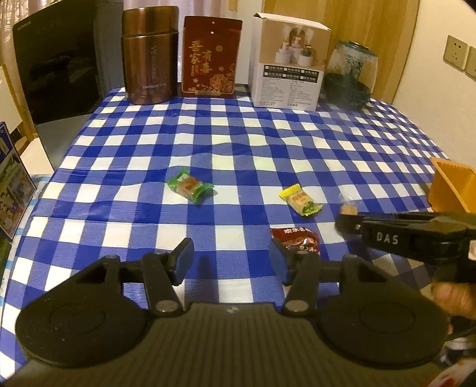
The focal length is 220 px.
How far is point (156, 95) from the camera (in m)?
0.383
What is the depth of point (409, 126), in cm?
47.2
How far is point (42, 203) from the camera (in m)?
0.198
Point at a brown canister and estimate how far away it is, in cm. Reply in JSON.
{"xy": [149, 39], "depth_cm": 30.8}
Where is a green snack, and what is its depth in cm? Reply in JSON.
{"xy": [184, 184], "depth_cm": 23.1}
